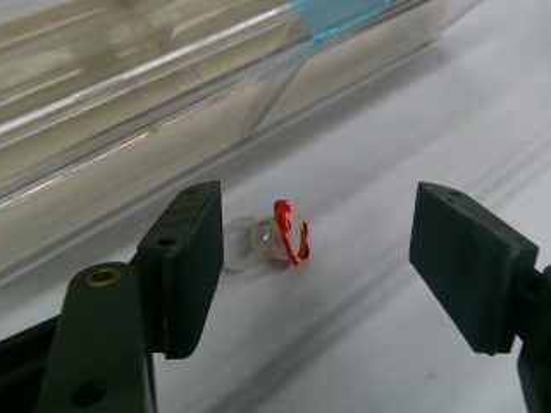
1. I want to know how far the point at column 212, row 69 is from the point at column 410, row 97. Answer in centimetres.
~9.8 centimetres
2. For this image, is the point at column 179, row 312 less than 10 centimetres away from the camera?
yep
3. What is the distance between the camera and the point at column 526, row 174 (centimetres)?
~15.8 centimetres
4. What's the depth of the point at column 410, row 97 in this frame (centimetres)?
~18.1 centimetres
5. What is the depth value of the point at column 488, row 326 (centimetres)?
~7.8 centimetres
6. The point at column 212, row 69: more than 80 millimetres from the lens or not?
yep
